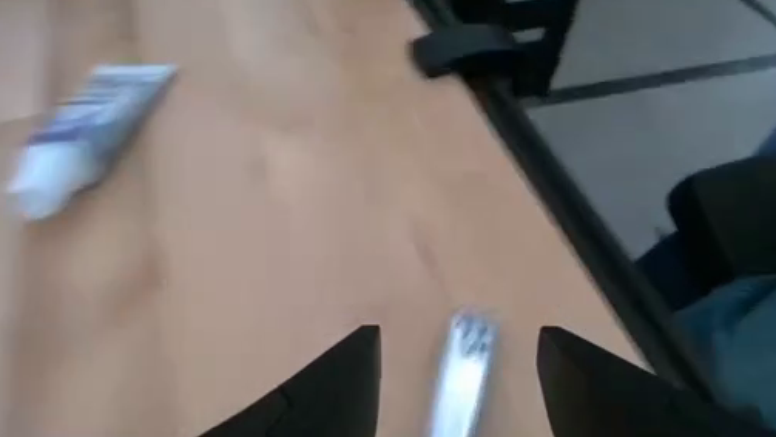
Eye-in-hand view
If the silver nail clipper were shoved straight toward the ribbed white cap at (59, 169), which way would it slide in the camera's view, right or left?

left

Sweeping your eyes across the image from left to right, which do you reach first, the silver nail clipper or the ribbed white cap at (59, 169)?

the ribbed white cap

